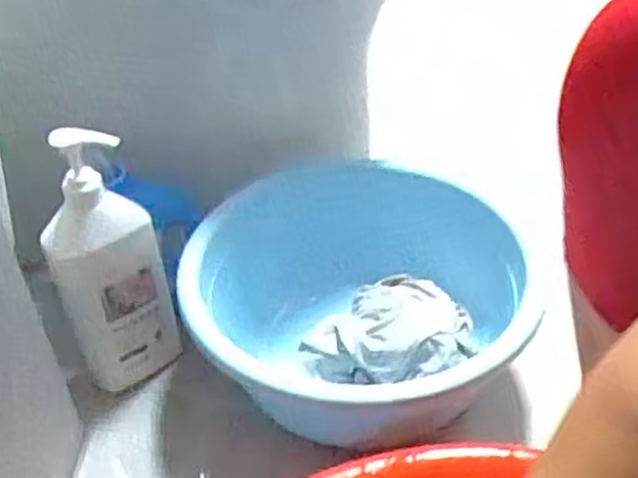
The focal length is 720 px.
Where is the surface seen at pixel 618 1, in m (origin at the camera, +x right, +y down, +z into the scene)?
(0.164, -0.130, 0.392)

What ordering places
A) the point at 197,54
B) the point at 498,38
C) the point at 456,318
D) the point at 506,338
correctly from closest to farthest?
the point at 506,338, the point at 456,318, the point at 197,54, the point at 498,38

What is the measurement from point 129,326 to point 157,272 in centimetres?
6.3

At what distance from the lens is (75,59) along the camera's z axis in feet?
2.866

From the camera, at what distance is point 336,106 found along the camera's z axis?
1.129 meters

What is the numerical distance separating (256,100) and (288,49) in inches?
5.19

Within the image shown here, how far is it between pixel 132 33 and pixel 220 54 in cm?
12.4

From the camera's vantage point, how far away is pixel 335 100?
1.113m

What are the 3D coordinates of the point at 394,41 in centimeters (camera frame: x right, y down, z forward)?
(10.8, -28.2, 103.0)

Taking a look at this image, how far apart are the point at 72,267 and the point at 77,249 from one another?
0.067 ft

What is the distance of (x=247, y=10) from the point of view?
2.719 feet

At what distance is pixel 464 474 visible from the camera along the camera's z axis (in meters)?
0.518

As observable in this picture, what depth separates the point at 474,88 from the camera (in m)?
1.255

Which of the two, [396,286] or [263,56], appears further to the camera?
[263,56]

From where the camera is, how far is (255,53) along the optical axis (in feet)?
3.084

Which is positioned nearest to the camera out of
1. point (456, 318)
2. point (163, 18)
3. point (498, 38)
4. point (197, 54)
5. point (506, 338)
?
point (506, 338)

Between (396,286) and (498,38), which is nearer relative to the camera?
(396,286)

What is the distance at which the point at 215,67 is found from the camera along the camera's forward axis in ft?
3.125

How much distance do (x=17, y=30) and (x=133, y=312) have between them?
1.125ft

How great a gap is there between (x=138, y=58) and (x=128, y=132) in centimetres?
16.9

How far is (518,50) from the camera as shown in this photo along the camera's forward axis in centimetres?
126.9

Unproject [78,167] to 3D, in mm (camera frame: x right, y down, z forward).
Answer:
(-219, -65, 667)

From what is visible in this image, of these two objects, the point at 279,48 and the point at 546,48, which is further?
the point at 546,48
